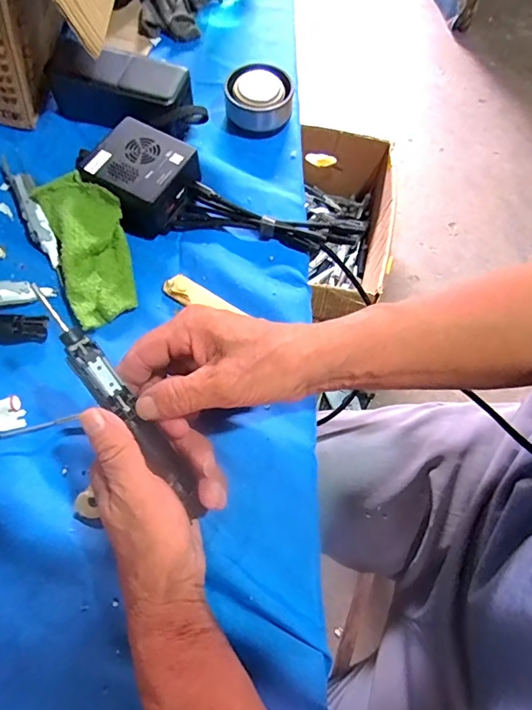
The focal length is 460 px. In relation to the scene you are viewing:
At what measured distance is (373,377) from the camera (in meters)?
0.302

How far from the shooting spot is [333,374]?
29.3 centimetres

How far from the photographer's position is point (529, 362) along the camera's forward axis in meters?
0.324

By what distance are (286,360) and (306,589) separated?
0.520 feet

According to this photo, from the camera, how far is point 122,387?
0.277m

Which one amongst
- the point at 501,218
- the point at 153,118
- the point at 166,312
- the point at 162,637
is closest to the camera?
the point at 162,637

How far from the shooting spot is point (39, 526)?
1.021 ft

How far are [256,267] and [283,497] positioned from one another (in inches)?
7.77

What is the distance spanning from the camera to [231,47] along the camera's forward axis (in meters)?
0.517

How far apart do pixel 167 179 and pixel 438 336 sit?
0.832ft

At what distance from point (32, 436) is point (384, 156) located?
99.3 centimetres

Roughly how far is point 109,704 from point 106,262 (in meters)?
0.314

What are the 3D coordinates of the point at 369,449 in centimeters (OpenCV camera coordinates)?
(10.1, 9.2, 44.8)

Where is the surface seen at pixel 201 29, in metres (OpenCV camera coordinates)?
(-0.073, -0.373, 0.525)

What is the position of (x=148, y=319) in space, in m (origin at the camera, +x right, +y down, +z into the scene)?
(-0.098, -0.030, 0.383)

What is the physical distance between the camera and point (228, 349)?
270 mm

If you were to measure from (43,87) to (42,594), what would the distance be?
446mm

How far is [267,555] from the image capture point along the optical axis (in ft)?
1.033

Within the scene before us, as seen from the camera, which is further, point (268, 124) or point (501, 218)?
point (501, 218)

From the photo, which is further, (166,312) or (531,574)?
(166,312)

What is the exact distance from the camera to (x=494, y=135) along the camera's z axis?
1.293 metres

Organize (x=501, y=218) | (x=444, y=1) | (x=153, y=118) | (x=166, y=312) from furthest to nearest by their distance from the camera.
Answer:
(x=444, y=1) → (x=501, y=218) → (x=153, y=118) → (x=166, y=312)

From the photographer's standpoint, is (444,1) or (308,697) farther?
(444,1)
